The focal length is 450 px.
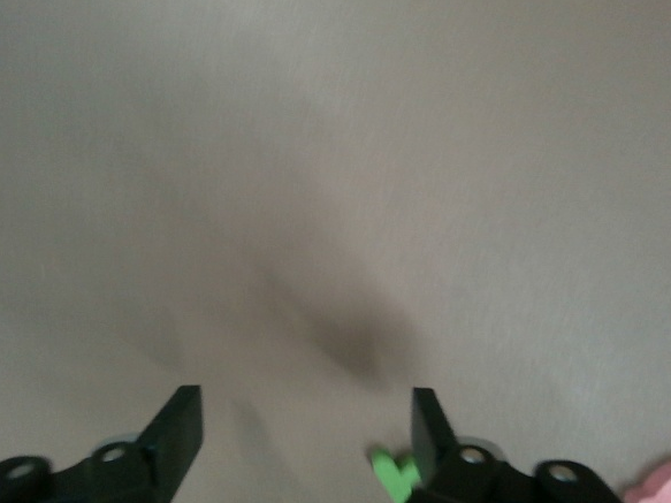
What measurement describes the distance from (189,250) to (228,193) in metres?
0.027

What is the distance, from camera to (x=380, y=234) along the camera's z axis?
172 mm

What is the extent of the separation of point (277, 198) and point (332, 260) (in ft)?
0.105

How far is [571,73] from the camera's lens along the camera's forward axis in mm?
165

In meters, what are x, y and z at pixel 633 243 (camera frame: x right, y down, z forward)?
(0.113, -0.003, 0.168)

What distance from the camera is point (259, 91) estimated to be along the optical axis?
0.170 meters

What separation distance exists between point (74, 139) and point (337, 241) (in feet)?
0.367

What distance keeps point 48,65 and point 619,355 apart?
9.84 inches

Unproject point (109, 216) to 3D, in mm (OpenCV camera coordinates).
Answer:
(-90, -14, 177)

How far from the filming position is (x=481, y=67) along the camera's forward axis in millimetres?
166

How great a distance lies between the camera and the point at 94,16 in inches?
6.73

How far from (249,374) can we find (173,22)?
0.461 feet

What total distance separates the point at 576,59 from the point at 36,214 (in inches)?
8.57

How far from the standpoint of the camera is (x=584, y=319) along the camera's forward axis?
171 mm

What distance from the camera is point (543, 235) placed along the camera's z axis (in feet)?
0.557

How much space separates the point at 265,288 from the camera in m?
0.176

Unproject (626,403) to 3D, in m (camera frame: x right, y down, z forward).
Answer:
(0.114, 0.059, 0.173)

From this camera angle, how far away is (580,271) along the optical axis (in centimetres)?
17.0
